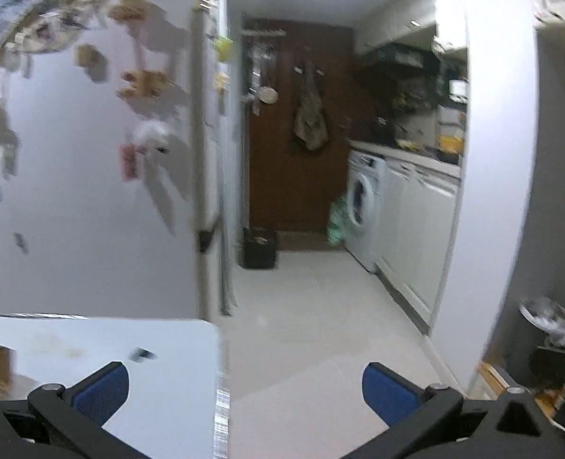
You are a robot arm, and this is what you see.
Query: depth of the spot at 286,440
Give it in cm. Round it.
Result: approximately 109 cm
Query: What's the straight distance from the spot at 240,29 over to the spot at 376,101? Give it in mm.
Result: approximately 1334 mm
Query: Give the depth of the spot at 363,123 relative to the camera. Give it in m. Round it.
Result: approximately 3.05 m
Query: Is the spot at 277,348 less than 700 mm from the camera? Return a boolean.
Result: false
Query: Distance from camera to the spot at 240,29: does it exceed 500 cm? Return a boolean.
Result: false
